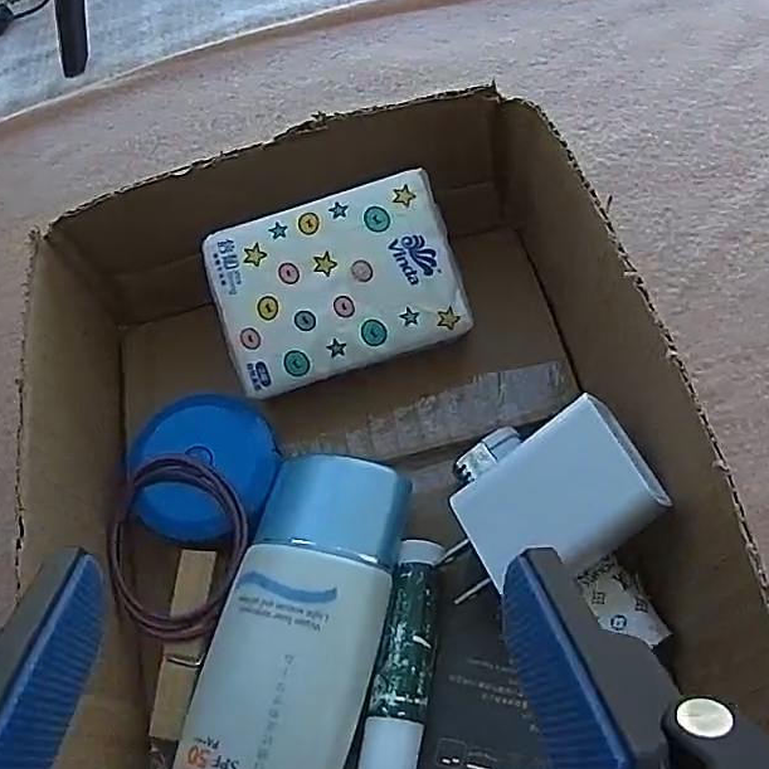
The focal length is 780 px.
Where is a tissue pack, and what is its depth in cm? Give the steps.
Pixel: (341, 281)
Opposite edges: (219, 324), (451, 248)
Span in pixels = √((451 − 219)² + (324 − 248)²) = 244 px
Actual span ≈ 7.5 cm
Depth = focal length × actual span / span in pixels = 780 × 7.5 / 244 = 24.0 cm
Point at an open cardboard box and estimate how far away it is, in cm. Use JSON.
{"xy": [632, 351], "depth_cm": 19.4}
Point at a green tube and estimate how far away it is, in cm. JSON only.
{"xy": [404, 652], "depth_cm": 19.5}
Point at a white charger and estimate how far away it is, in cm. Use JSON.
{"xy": [561, 501], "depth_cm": 18.2}
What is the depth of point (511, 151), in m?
0.24
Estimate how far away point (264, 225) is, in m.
0.24
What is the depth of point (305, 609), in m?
0.20
